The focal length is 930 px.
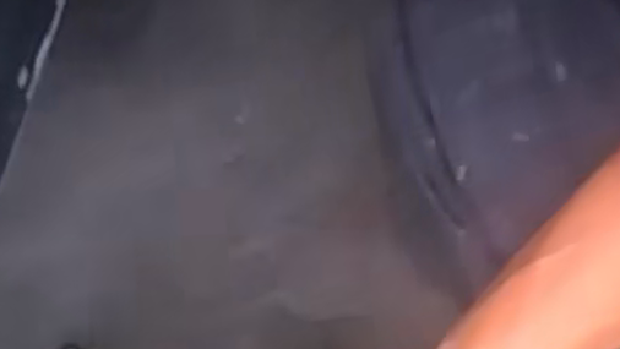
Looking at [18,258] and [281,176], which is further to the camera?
[281,176]

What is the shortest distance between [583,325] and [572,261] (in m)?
0.034

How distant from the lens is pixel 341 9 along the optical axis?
1198 millimetres

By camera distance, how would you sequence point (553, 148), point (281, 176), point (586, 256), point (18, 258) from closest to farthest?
point (586, 256) → point (553, 148) → point (18, 258) → point (281, 176)

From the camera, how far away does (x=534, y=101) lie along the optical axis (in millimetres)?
524

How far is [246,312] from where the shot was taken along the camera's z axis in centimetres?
87.4

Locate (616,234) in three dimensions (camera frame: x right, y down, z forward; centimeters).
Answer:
(15.0, 2.9, 44.9)

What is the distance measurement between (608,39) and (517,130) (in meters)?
0.072

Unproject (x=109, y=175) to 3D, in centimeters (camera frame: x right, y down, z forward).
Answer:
(-20.7, 0.2, 97.0)

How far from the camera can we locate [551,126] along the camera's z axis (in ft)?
1.711

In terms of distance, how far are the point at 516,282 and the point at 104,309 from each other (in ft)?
1.631

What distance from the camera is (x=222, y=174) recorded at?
986 mm

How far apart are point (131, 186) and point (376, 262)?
0.884 feet

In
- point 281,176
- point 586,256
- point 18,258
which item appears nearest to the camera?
point 586,256

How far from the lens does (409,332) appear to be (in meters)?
0.851

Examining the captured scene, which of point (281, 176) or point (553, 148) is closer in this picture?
point (553, 148)

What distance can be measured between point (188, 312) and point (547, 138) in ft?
1.485

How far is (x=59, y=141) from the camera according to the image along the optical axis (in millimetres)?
1001

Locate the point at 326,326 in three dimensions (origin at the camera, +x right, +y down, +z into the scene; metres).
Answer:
(0.016, 0.143, 0.863)

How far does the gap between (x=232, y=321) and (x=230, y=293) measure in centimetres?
2.9

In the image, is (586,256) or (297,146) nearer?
(586,256)

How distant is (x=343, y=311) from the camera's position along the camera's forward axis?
2.855 feet

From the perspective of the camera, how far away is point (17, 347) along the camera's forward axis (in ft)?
2.809
